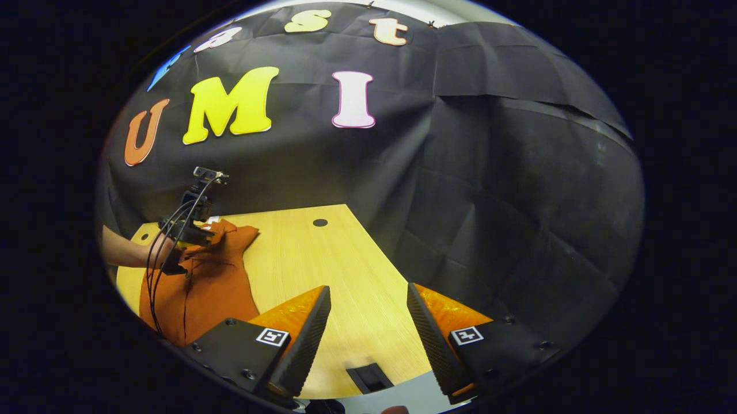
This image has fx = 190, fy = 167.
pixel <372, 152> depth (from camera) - 73.1cm
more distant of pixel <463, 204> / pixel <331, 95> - Pixel <463, 204>
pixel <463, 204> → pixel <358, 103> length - 62.8cm
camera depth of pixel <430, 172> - 80.8cm
